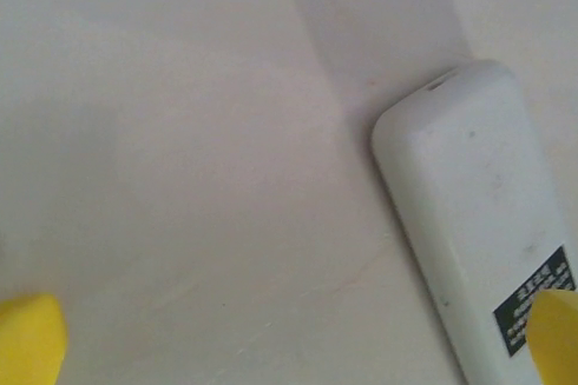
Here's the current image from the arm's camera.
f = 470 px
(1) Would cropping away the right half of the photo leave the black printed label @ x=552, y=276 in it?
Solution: No
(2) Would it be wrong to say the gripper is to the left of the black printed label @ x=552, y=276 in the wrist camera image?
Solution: No
